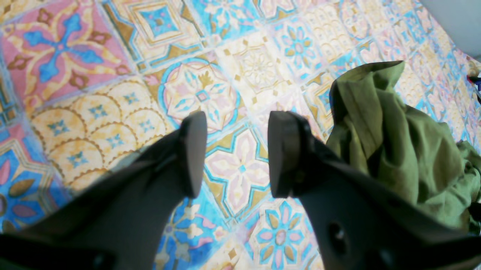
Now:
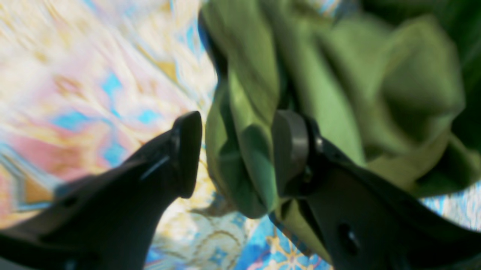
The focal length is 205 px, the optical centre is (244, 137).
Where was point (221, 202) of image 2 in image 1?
hidden
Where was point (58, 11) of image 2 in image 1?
[280, 74]
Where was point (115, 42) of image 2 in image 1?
[297, 94]
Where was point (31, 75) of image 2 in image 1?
[269, 100]
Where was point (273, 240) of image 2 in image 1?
hidden
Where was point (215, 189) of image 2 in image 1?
hidden
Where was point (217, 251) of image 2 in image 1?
hidden
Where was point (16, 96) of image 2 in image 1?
[263, 107]
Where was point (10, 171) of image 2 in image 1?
[257, 139]
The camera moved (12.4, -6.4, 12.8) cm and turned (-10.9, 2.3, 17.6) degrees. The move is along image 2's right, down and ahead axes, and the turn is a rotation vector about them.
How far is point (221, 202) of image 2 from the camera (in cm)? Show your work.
In image 1: hidden, so can't triangulate
Depth by eye: about 15.2 cm
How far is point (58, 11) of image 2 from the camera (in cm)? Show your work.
In image 1: (280, 74)
Lens distortion: small
Corrected for the turn = (280, 74) rotated by (10.9, -2.3, -17.6) degrees = (246, 21)
Shift in x = 246 - 58 = 188 px
Pixels from centre = 246 - 244 = 2 px
Depth = (focal length * move right - pixels from centre * move ahead) / shift = (205 * 12.4 - 2 * 12.8) / 188 = (2542 - 25.6) / 188 = 2516.4 / 188 = 13.4 cm
